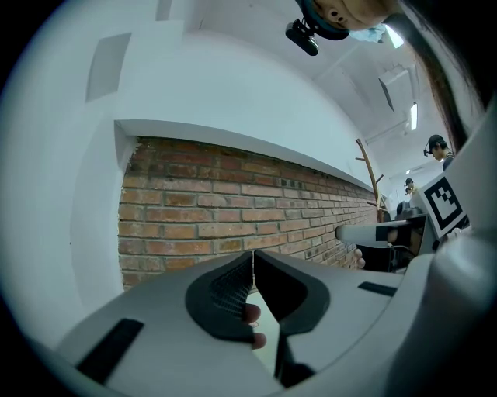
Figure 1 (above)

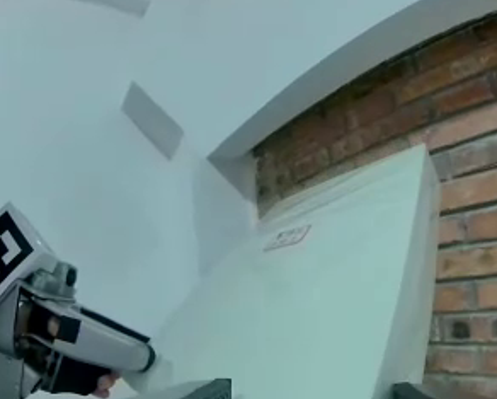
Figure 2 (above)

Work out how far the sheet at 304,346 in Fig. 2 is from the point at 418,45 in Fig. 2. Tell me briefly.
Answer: ~59.1 centimeters
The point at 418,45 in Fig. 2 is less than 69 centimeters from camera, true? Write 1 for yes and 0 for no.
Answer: 1
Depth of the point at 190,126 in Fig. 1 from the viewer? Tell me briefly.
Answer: Close to 33.2 centimeters.
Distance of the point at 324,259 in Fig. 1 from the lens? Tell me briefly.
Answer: It's 63.3 centimeters away.
